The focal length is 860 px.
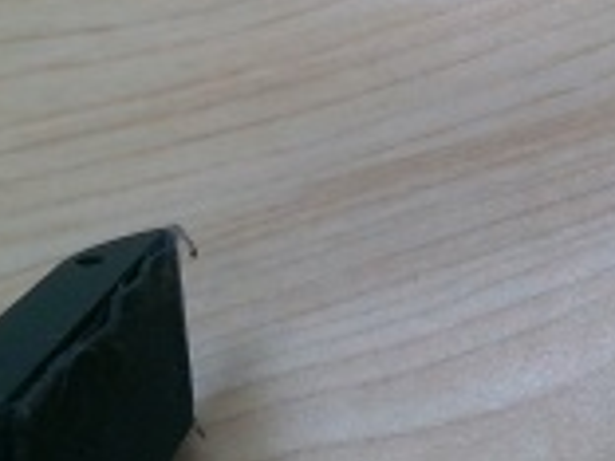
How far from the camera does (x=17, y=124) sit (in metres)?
0.135

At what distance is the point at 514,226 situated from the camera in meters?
0.112

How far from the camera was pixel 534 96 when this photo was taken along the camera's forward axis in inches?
4.78

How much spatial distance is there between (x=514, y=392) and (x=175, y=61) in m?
0.073

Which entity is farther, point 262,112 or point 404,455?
point 262,112

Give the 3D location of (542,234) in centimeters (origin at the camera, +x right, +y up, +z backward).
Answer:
(3.1, 0.0, -11.0)

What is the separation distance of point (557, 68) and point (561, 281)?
0.114ft

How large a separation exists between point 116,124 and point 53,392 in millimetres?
69

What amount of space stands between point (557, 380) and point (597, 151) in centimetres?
3.4

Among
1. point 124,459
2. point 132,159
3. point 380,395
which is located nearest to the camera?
point 124,459

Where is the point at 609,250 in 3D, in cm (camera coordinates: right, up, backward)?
(3.9, -0.3, -10.7)

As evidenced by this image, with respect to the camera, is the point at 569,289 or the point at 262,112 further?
the point at 262,112

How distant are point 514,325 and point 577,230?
1.6 cm

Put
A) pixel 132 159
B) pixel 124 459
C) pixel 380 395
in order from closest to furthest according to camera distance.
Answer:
pixel 124 459, pixel 380 395, pixel 132 159

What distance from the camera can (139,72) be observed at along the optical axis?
136mm

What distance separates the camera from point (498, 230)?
11.2 centimetres

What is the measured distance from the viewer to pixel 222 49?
136 millimetres

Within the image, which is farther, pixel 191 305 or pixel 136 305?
pixel 191 305

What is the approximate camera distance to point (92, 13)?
0.144 meters

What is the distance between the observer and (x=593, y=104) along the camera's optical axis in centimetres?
11.9

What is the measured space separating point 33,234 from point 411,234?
5.2 centimetres

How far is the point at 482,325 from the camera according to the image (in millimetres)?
106

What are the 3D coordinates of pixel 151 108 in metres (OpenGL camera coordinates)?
(-0.022, 0.018, -0.132)
